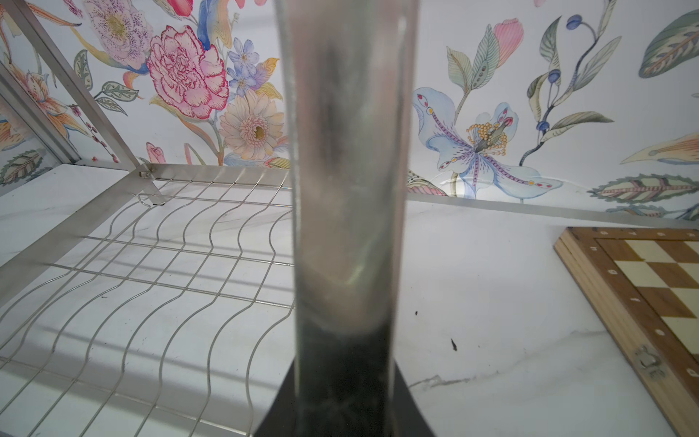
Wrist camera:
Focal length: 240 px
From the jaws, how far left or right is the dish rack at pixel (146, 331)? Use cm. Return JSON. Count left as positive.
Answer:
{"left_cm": 19.6}
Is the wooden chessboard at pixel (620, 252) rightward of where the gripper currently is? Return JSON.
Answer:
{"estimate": true}
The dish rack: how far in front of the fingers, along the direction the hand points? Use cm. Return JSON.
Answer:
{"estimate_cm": 11.1}
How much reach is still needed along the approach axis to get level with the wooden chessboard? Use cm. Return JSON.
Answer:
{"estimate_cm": 12.9}
